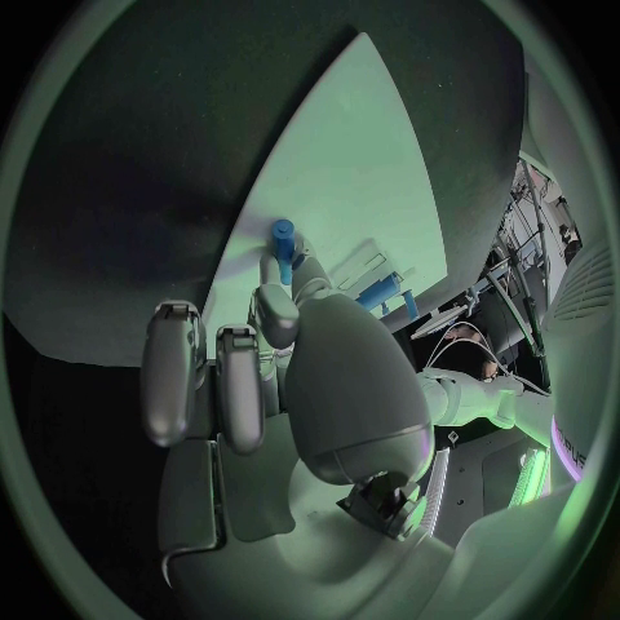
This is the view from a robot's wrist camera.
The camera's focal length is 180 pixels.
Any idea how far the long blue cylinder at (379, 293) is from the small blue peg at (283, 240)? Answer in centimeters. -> About 12.9cm.
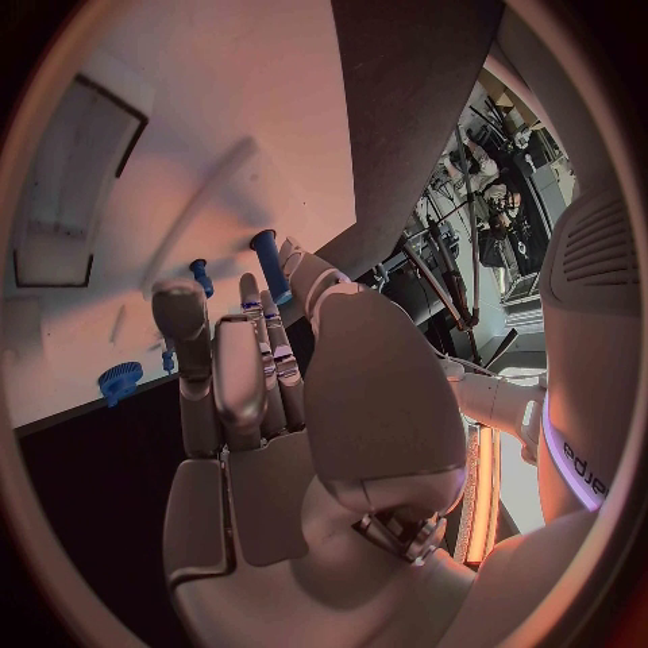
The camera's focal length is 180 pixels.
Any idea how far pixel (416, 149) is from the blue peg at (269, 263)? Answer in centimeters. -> About 17.3cm.
